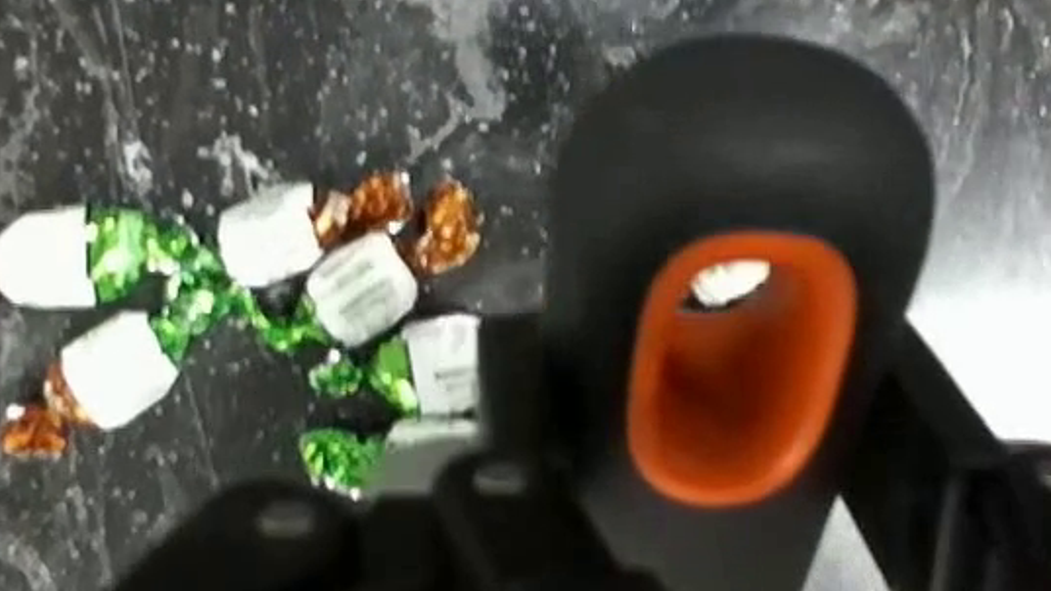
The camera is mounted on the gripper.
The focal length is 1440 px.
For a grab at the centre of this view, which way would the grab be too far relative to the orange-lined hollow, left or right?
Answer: left
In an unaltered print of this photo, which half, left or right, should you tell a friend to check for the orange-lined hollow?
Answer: right
